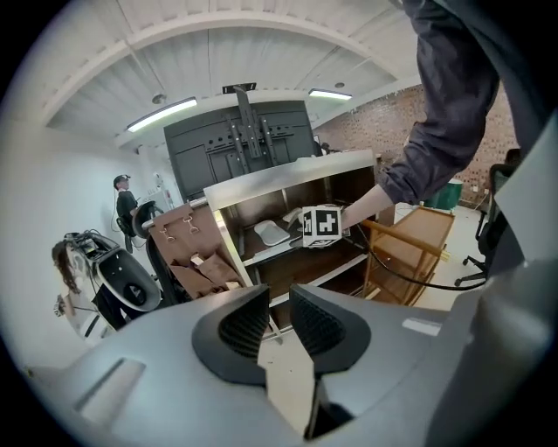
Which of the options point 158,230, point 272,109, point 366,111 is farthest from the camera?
point 366,111

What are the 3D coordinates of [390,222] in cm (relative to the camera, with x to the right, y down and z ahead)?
(77.3, -0.5, 75.2)

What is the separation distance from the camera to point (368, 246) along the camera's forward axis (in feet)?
1.753

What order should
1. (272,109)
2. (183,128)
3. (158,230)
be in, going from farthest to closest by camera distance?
(272,109)
(183,128)
(158,230)

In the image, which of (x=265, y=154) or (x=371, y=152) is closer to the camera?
(x=371, y=152)

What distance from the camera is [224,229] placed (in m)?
0.421

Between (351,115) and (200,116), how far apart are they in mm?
4377

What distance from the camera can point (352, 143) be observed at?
346.7cm

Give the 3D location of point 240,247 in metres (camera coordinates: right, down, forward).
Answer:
(-0.187, 0.119, 0.622)

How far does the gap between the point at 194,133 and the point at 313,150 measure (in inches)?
38.81

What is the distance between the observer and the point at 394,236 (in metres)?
0.392

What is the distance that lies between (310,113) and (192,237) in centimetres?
541.3

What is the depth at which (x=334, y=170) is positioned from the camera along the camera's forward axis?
47.2 cm

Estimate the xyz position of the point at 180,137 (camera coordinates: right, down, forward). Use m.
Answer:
(-0.718, -0.622, 0.724)

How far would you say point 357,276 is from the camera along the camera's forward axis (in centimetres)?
89.8

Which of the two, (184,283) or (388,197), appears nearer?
(388,197)

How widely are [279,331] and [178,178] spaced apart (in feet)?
4.245

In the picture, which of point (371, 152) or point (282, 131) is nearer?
point (371, 152)

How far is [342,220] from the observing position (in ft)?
1.019

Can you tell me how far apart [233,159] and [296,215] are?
0.628 metres

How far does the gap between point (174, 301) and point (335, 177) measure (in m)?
1.276

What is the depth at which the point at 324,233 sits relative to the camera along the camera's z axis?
26.2 cm

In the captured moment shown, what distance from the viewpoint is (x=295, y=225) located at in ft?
2.217
